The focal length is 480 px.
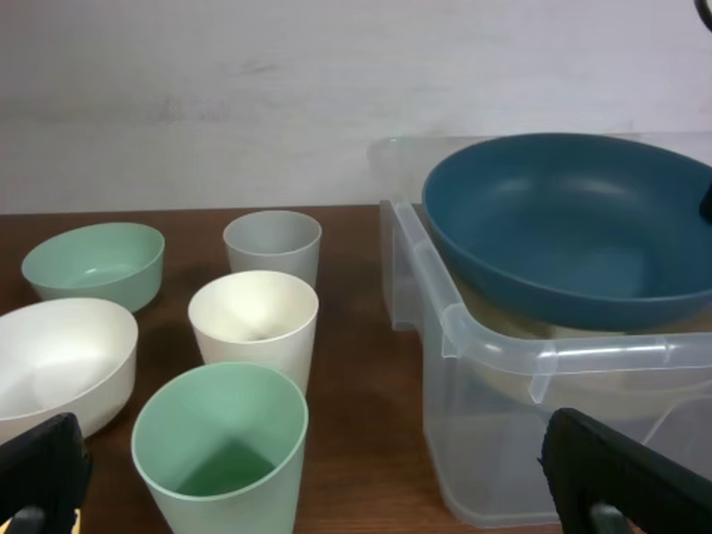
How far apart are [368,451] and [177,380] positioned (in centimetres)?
13.6

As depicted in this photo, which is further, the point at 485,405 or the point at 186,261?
the point at 186,261

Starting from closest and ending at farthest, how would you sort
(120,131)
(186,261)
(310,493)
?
(310,493) < (186,261) < (120,131)

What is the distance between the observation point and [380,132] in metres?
0.585

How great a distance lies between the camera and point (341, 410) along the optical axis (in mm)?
331

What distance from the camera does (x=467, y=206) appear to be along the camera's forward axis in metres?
0.373

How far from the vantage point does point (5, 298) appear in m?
0.435

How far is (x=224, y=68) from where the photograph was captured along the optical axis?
20.89 inches

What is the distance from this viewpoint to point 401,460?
11.72 inches

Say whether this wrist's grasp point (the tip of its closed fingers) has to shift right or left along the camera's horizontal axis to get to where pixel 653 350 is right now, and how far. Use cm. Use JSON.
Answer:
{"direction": "right", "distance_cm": 11.4}

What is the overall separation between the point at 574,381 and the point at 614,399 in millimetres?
24

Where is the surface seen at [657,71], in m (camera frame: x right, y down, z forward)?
(0.349, -0.227, 0.581)

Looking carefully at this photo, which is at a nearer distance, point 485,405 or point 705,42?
point 485,405

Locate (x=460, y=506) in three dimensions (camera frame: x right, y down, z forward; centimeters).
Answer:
(5.6, 12.8, 26.1)

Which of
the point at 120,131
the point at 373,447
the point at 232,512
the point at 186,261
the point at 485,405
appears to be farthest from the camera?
the point at 120,131

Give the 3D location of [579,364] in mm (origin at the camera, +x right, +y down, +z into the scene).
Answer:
(79, 35, 177)

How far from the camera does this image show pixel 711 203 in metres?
0.323

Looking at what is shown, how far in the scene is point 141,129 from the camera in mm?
555

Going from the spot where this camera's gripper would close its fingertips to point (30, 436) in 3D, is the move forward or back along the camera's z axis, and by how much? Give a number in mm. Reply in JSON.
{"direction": "back", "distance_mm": 18}

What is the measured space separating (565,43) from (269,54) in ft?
1.090

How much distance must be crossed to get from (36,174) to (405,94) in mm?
462

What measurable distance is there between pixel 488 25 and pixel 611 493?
55.7 cm

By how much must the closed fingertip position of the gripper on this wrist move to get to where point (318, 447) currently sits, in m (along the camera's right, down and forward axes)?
(-0.016, 0.080, 0.208)

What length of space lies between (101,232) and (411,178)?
0.308 metres

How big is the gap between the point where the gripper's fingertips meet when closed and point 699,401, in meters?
0.186

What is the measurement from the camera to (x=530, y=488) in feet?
0.788

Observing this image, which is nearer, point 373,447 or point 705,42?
point 373,447
